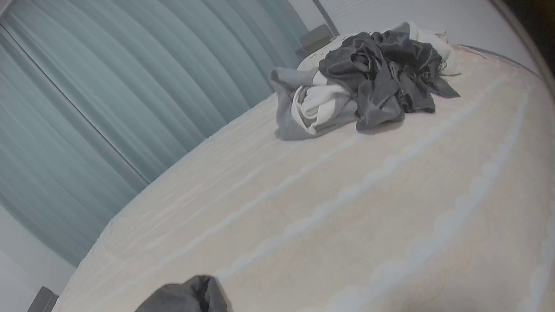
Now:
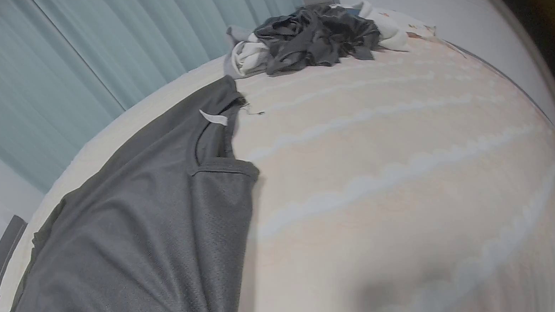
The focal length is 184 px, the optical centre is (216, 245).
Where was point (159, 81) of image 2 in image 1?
[179, 150]
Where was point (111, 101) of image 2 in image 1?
[134, 174]
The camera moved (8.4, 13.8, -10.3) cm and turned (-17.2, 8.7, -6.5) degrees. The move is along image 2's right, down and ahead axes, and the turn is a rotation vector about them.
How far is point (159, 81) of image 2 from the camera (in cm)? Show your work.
Same point in image 1: (179, 150)
Lens distortion: too large to triangulate
Estimated depth ≈ 108.7 cm
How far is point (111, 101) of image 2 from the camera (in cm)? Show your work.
Same point in image 1: (134, 174)
Lens distortion: too large to triangulate
Estimated depth ≈ 114.3 cm
